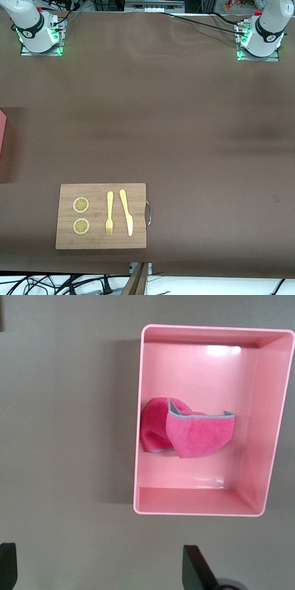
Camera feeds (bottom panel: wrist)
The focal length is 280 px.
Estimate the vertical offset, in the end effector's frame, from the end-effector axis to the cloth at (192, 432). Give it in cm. Up: 4.8 cm.
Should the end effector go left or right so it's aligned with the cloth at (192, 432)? Right.
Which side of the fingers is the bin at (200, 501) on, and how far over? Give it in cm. Right: 16.9 cm.
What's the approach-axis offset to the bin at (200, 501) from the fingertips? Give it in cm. Around 37.9 cm.
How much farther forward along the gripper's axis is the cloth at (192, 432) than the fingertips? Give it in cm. Around 33.4 cm.
